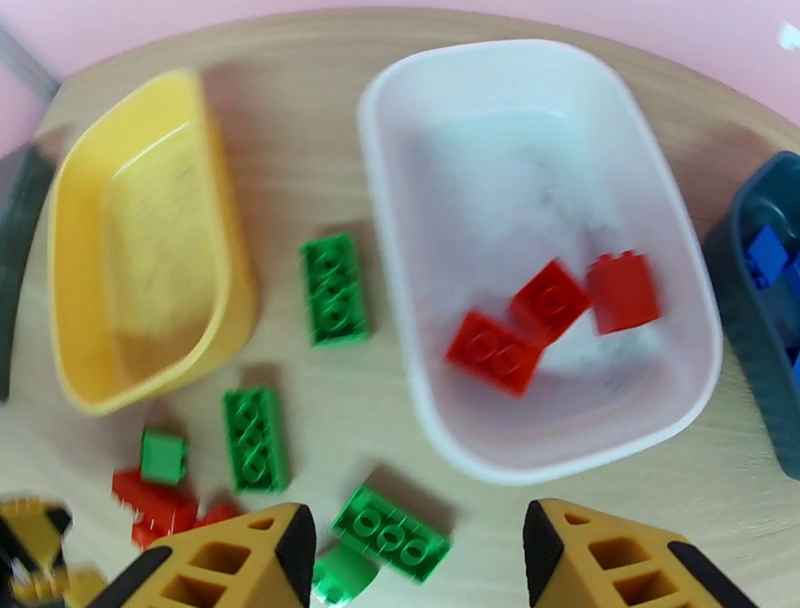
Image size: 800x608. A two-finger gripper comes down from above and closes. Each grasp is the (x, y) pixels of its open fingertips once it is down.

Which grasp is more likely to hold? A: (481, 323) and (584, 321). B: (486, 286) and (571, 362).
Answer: B

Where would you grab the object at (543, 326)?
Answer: [[463, 285], [564, 380]]

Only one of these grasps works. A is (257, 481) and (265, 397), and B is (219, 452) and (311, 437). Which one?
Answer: B

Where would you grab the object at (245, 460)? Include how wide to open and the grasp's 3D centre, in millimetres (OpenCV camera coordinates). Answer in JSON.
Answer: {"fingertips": [[224, 441], [300, 437]], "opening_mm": 56, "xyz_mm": [-95, 78, 245]}

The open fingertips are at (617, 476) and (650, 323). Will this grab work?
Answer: No

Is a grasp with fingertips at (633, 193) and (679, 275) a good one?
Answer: No

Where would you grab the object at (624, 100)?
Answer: [[372, 267], [480, 243]]

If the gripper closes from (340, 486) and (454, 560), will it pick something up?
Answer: Yes

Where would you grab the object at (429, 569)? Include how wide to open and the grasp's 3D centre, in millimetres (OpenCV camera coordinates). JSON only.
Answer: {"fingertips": [[337, 496], [444, 569]], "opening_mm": 80, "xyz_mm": [-13, 131, 227]}

